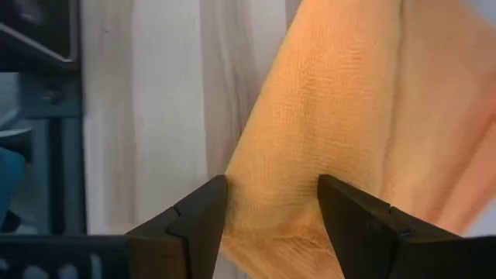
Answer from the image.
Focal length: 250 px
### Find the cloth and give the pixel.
<311, 132>

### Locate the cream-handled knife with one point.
I can't see the cream-handled knife here.

